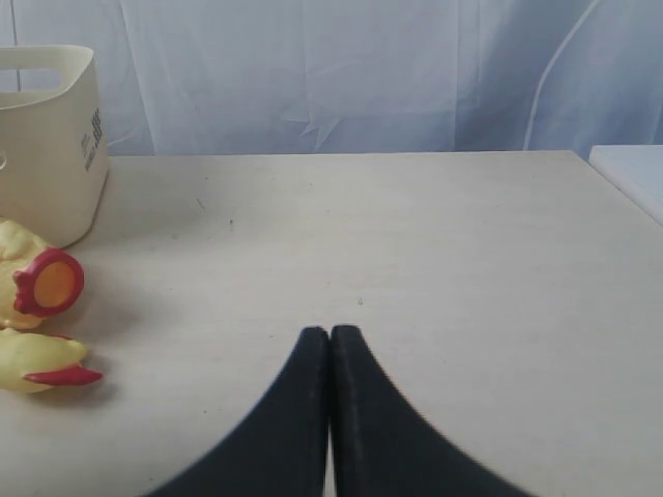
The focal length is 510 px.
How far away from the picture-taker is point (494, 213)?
0.541 m

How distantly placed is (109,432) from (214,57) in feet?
1.826

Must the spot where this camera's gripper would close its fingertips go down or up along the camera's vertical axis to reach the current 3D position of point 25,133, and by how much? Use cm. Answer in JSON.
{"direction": "up", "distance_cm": 11.3}

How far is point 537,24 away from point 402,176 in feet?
1.057

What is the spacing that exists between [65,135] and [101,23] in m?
0.316

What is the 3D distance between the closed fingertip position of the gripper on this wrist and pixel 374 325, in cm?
28.1

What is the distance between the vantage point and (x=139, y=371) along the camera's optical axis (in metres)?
0.357

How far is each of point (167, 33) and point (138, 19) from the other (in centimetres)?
4.1

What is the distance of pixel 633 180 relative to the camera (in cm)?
58.0

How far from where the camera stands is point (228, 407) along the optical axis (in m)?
0.331

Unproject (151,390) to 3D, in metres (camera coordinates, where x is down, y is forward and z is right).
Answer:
(0.109, 0.343, -0.118)

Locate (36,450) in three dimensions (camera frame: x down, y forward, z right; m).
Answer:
(0.133, 0.306, -0.174)

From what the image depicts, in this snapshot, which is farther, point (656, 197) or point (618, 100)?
point (618, 100)

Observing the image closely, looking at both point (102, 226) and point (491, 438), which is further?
point (102, 226)

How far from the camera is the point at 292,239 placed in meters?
0.500

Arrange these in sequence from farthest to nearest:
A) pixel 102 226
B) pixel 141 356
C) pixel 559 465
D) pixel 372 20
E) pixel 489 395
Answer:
pixel 372 20, pixel 102 226, pixel 141 356, pixel 489 395, pixel 559 465

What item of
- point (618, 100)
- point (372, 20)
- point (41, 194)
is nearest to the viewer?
point (41, 194)

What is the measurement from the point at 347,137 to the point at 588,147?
0.383 metres

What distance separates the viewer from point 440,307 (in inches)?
16.35

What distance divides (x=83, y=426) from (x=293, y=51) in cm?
56.4

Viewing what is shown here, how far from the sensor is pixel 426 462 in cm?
6.5

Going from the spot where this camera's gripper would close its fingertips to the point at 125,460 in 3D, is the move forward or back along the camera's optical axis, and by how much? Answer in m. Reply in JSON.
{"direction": "forward", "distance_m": 0.180}

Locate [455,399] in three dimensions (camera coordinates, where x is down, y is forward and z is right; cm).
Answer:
(11.3, 33.8, 8.3)

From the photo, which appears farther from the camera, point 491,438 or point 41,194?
point 41,194

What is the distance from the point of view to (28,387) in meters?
0.322

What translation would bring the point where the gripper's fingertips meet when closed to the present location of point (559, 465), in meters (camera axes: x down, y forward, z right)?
(0.104, 0.178, 0.132)

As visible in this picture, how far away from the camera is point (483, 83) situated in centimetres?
76.2
